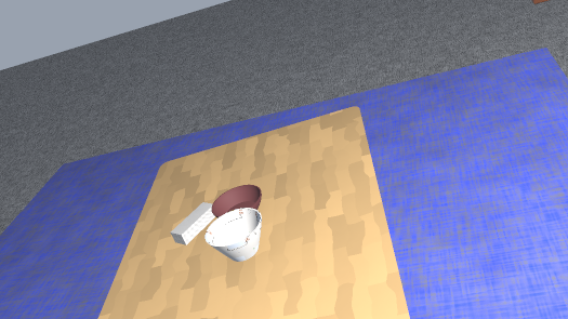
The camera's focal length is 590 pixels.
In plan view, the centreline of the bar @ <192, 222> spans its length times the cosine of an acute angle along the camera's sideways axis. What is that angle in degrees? 53
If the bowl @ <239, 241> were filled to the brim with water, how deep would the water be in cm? 4.0
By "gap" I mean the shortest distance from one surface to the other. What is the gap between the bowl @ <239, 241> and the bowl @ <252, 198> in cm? 1.8
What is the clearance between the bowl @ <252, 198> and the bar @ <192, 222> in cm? 1.0
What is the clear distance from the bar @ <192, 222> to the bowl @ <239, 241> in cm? 7.7
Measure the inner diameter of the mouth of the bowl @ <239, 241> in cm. 8.1
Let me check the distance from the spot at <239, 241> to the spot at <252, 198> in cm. 16.6
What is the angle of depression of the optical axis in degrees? 27
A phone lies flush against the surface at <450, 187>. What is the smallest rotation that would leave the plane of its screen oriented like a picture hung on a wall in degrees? 90
